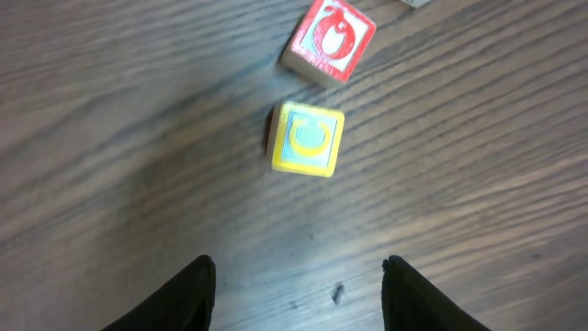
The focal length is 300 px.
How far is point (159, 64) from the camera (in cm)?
14.7
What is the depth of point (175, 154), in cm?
15.5
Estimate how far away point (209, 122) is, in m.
0.15
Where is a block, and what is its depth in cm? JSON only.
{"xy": [307, 125], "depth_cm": 13.3}
